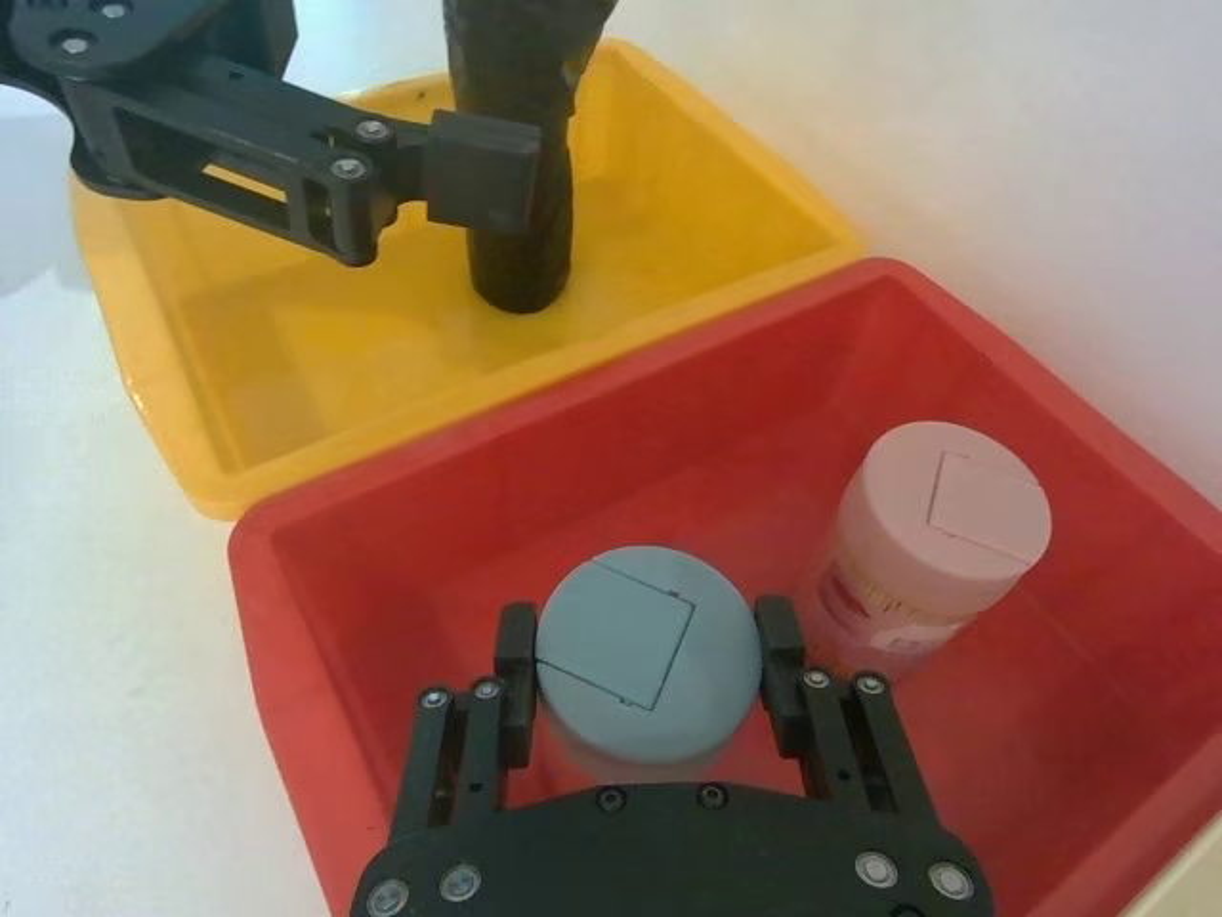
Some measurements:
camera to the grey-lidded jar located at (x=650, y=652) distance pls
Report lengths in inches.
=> 6.4 inches
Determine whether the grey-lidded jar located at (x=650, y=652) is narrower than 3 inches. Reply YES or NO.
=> YES
